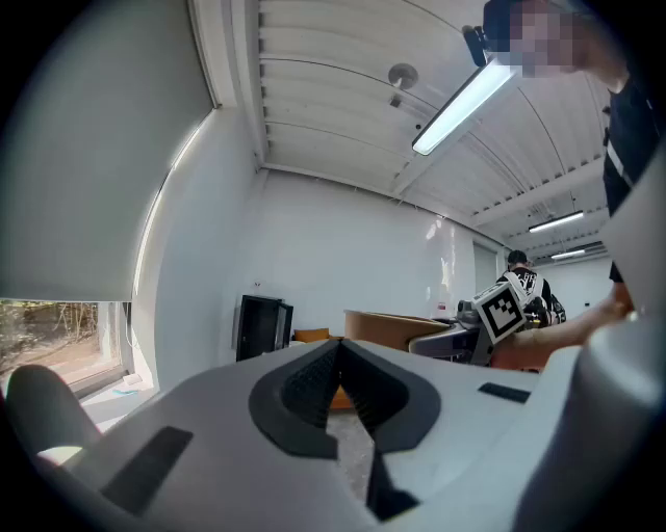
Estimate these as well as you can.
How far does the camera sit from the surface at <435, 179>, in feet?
6.3
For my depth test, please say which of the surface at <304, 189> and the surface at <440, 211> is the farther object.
surface at <440, 211>
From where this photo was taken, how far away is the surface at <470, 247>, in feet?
9.0
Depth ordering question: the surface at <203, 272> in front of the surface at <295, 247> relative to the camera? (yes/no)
Yes.
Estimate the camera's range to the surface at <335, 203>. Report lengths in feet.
7.0
